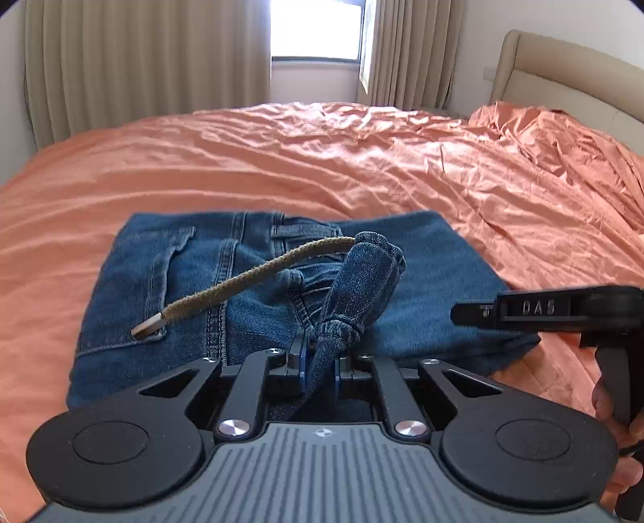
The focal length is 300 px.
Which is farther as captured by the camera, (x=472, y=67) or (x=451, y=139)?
(x=472, y=67)

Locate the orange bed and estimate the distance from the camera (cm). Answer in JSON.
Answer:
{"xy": [281, 160], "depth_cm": 51.9}

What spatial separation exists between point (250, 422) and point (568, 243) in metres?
0.580

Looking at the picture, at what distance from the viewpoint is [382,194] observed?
443 millimetres

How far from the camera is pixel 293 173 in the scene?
1.588 ft

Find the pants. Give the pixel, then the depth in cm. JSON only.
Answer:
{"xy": [423, 265], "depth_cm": 32.0}

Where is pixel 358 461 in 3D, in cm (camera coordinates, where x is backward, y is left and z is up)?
(-5.0, -0.7, -3.8)

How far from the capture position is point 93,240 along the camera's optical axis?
1.024 ft

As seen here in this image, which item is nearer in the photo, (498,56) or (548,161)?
(548,161)

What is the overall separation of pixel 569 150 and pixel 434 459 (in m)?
1.144

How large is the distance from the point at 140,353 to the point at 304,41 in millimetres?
1943

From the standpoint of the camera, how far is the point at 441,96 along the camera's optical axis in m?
1.766

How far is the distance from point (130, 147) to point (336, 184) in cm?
55.2

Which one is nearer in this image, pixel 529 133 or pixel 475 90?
pixel 529 133

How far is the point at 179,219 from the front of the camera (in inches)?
10.47

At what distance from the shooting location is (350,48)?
157.8 cm

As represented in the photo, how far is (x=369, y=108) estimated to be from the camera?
1.003m

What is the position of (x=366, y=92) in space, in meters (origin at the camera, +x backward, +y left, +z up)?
(-1.567, -0.255, 1.036)

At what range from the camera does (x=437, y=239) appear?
356mm
